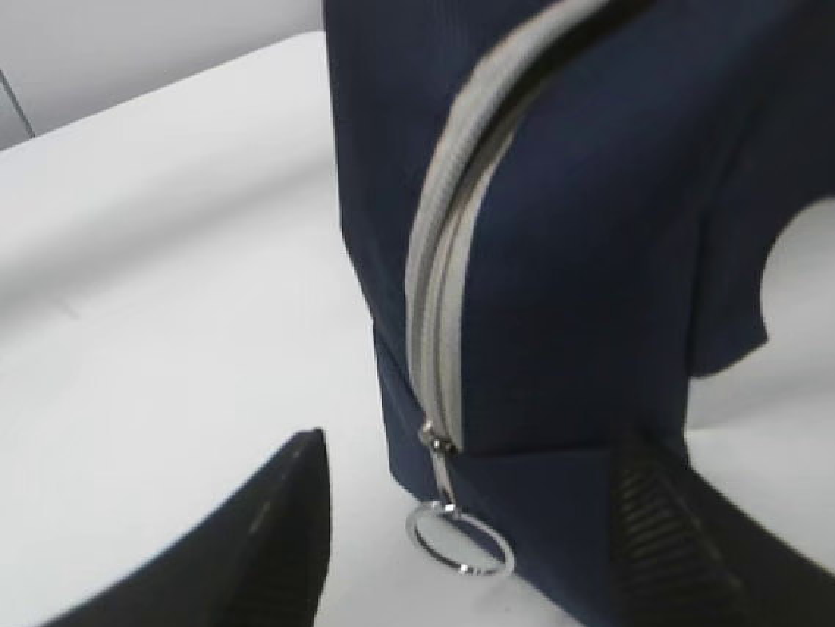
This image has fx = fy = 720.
> Which ways, and how much each, should the gripper shift so its fingertips land on the bag at (640, 213)? Round it.
The end effector reaches the bag at (640, 213) with its fingertips after moving 3cm to the right, 4cm up and 3cm forward.
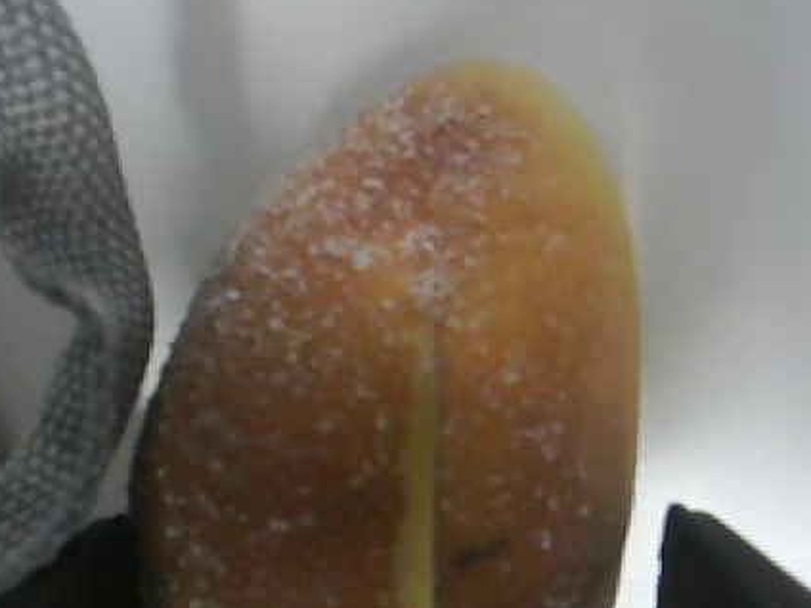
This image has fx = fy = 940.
> Which ways, and how much each, should the gripper shift so its fingertips land on the bread? Round it.
The end effector reaches the bread with its fingertips after moving 0cm to the left, 2cm up and 1cm back.
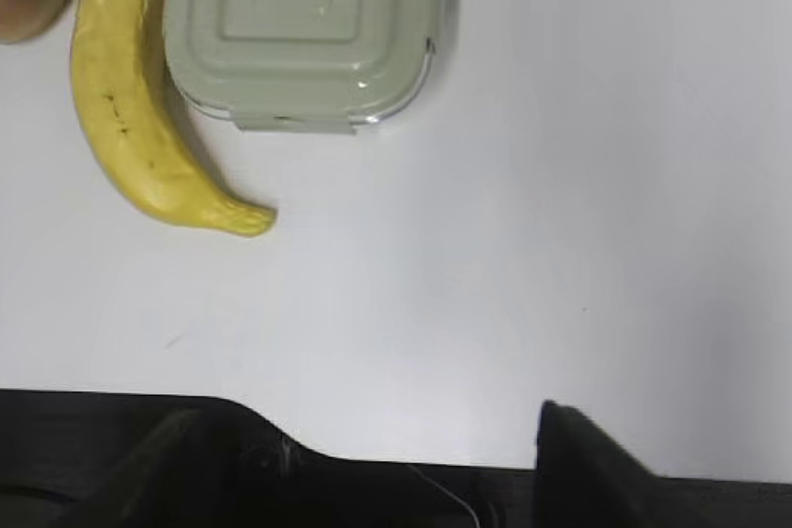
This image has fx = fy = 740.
> Which ways, and how much each, should the gripper shift so its fingertips land on the bread? Round it.
The end effector reaches the bread with its fingertips after moving 15cm to the left, 6cm up and 25cm forward.
